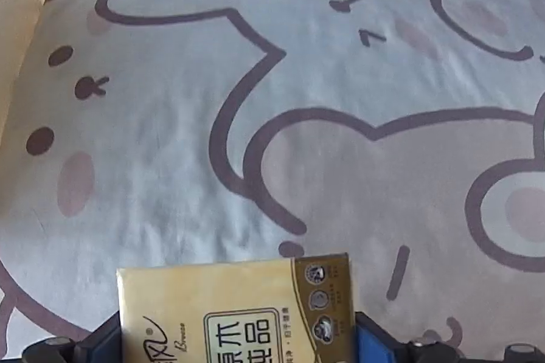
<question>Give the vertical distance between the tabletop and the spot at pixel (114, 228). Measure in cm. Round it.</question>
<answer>0 cm</answer>
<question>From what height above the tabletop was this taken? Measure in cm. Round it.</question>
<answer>25 cm</answer>
